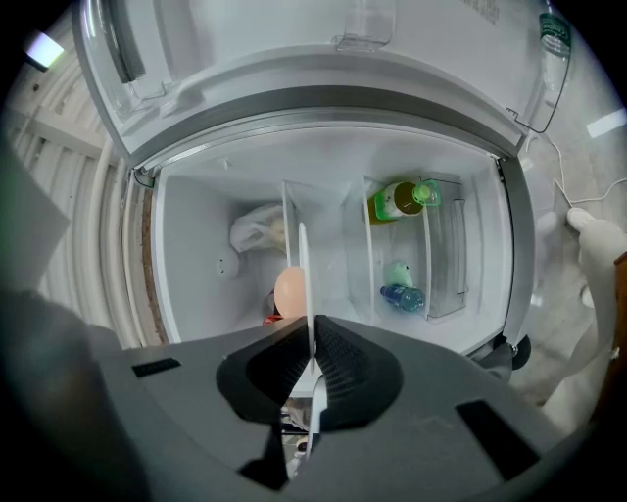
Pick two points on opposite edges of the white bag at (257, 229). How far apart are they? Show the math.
Physical size ≈ 12.6 cm
Edge pixels: (257, 209), (257, 248)
Size in pixels = 248 − 209 = 39 px
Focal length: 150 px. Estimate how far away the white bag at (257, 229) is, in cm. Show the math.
Distance from the camera = focal length × physical size ÷ size in pixels = 150 × 12.6 ÷ 39 = 48.5 cm
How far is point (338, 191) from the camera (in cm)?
44.9
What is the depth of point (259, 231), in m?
0.449
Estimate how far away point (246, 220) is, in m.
0.428
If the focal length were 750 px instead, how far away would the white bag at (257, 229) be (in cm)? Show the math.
Distance from the camera = focal length × physical size ÷ size in pixels = 750 × 12.6 ÷ 39 = 242.3 cm
